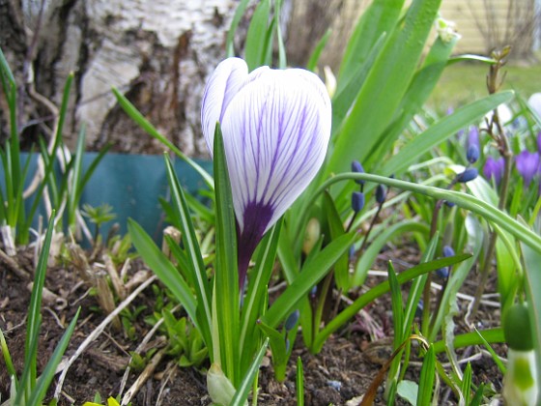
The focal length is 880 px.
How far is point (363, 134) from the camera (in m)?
0.44
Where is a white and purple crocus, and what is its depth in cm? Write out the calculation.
Location: (267, 141)
Edges: (242, 284), (269, 68)
Span in pixels = √((269 − 242)² + (284 − 68)²) = 218 px
True span ≈ 7.6 cm
Distance from the camera = focal length × true span / span in pixels = 880 × 7.6 / 218 = 30.7 cm
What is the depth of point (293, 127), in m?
0.30
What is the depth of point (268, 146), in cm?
30.6
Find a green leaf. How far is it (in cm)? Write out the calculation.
Location: (225, 267)
Edges: (217, 126), (233, 385)
Span in pixels = √((233 − 217)² + (385 − 126)²) = 259 px
True span ≈ 9.5 cm
Distance from the camera = focal length × true span / span in pixels = 880 × 9.5 / 259 = 32.3 cm
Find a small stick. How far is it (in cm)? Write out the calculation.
Location: (99, 333)
Edges: (54, 397), (153, 275)
Span in pixels = √((153 − 54)² + (397 − 275)²) = 157 px
True span ≈ 6.9 cm
Distance from the camera = focal length × true span / span in pixels = 880 × 6.9 / 157 = 38.7 cm
